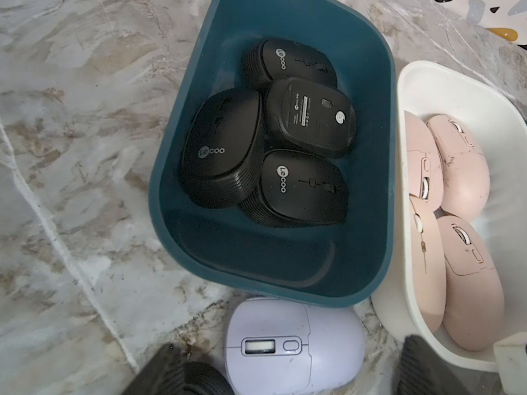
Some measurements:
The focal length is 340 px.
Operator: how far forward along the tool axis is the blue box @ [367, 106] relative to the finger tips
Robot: 243 mm.
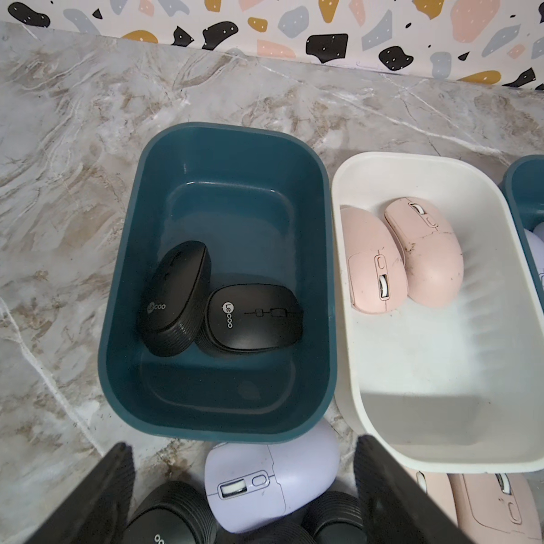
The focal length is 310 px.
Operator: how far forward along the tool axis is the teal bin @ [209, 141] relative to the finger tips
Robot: 246 mm.
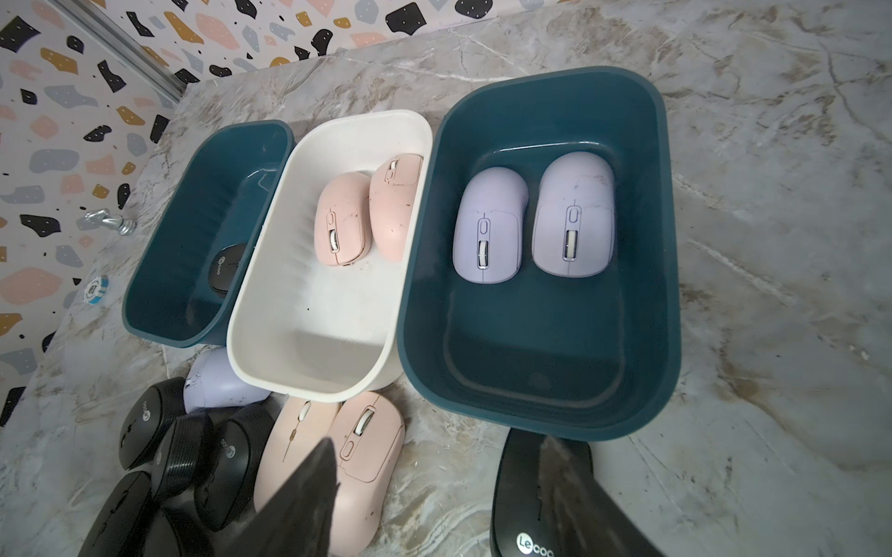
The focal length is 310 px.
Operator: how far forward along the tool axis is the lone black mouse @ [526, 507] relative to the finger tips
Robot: 50 mm.
